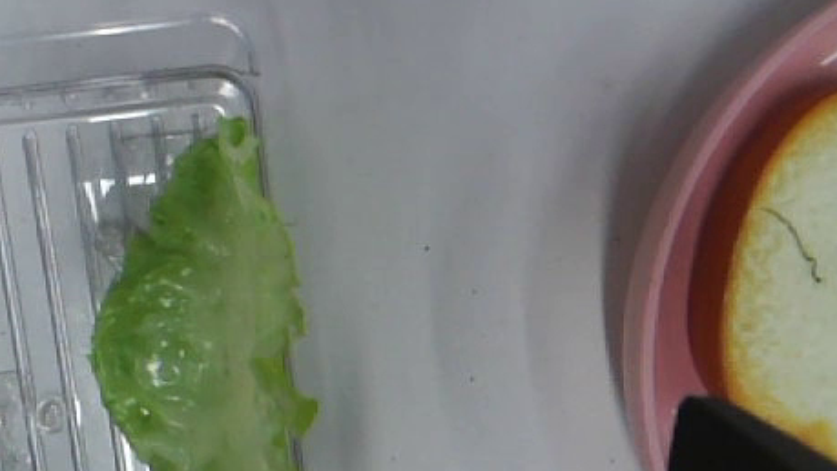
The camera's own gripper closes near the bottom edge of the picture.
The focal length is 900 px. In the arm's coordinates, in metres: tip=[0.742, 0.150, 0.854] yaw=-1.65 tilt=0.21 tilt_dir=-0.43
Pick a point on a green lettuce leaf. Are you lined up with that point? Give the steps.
Green lettuce leaf: pixel (197, 324)
Spot straight below the gripper: (276, 312)
Offset right in the image ≈ -0.018 m
Offset up in the image ≈ -0.010 m
Image right, in the arm's axes = (cos(yaw), sin(yaw)) = (cos(-1.65), sin(-1.65)) = (-0.079, -0.997)
Image up, in the arm's axes = (-sin(yaw), cos(yaw)) = (0.997, -0.079)
Move = offset right * image right + offset up * image up = -0.018 * (-0.079, -0.997) + (-0.010) * (0.997, -0.079) = (-0.009, 0.019) m
Target = tip + move = (0.742, 0.150) + (-0.009, 0.019) = (0.733, 0.169) m
Length of the move = sqrt((-0.009)^2 + 0.019^2) = 0.021 m
Lined up (within 0.02 m)? 0.021 >= 0.02, so no
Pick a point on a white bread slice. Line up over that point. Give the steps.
White bread slice: pixel (810, 293)
Spot straight below the gripper: (276, 312)
Offset right in the image ≈ 0.135 m
Offset up in the image ≈ 0.001 m
Image right, in the arm's axes = (cos(yaw), sin(yaw)) = (cos(-1.65), sin(-1.65)) = (-0.079, -0.997)
Image up, in the arm's axes = (-sin(yaw), cos(yaw)) = (0.997, -0.079)
Move = offset right * image right + offset up * image up = 0.135 * (-0.079, -0.997) + 0.001 * (0.997, -0.079) = (-0.010, -0.135) m
Target = tip + move = (0.742, 0.150) + (-0.010, -0.135) = (0.732, 0.015) m
Length of the move = sqrt((-0.010)^2 + (-0.135)^2) = 0.135 m
Lined up before the move (within 0.02 m)? 0.135 >= 0.02, so no
